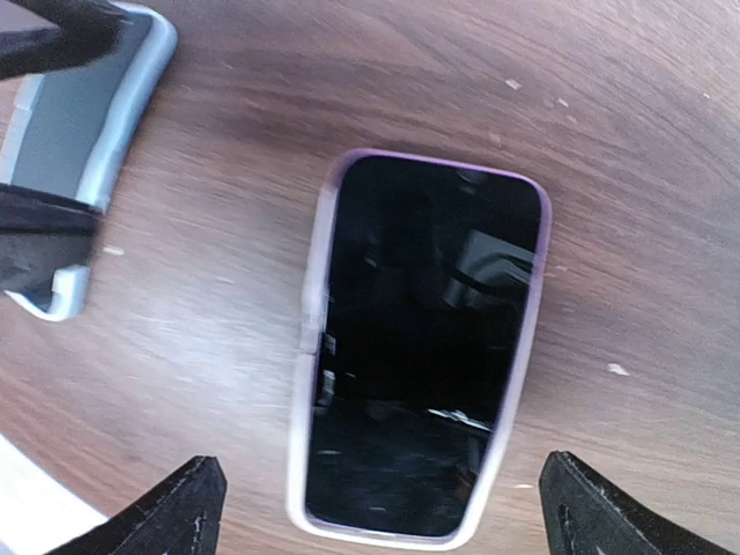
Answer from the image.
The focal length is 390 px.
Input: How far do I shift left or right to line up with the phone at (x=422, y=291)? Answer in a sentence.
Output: The arm's lateral step to align the jaws with the phone at (x=422, y=291) is 1.4 cm right.
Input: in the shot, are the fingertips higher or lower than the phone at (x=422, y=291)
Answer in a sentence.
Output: In the shot, the fingertips appear lower than the phone at (x=422, y=291).
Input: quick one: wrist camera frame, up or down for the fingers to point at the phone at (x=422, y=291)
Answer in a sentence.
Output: From the wrist cam's viewpoint, getting the tool on the phone at (x=422, y=291) means going up.
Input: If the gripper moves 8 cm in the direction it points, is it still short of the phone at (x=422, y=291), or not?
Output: No.
